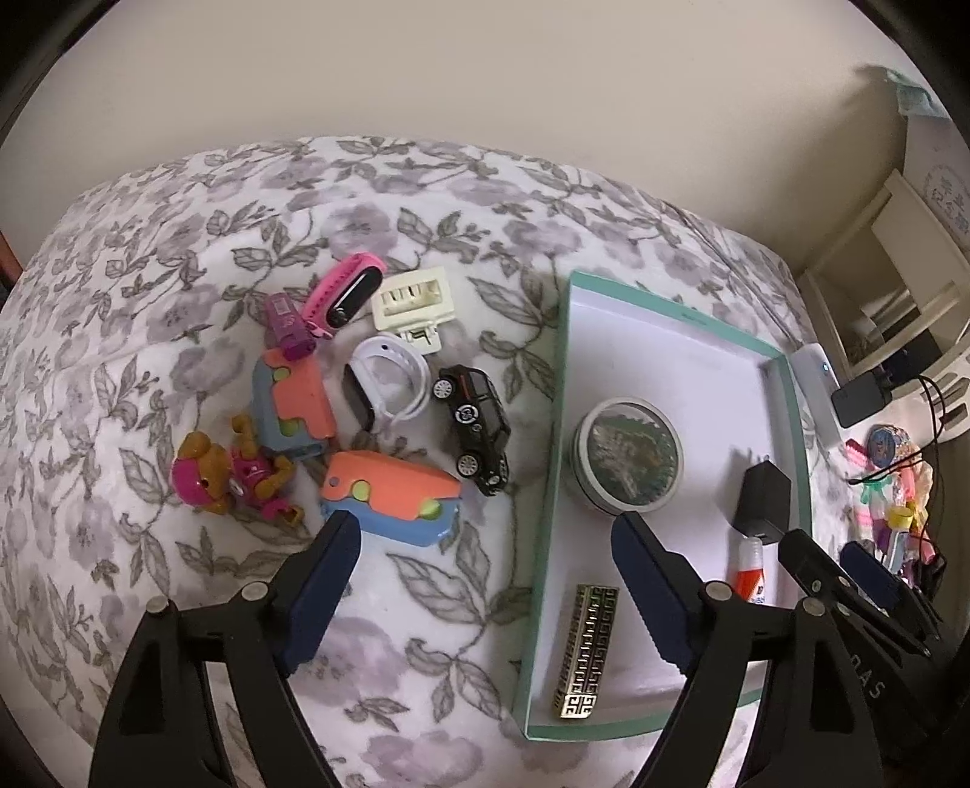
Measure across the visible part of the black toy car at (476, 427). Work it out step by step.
Physical span ≈ 7.1 cm
Opposite edges: (457, 365), (497, 492)
Span in the image = √((497 − 457)² + (492 − 365)²) = 133 px
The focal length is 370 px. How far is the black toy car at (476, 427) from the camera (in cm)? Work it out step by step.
Depth = focal length × physical span ÷ span in the image = 370 × 7.1 ÷ 133 = 19.8 cm
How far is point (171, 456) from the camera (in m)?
0.181
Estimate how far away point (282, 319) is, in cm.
20.4
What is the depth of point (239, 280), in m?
0.237
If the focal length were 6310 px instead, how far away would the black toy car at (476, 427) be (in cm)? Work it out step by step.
Depth = focal length × physical span ÷ span in the image = 6310 × 7.1 ÷ 133 = 336.8 cm
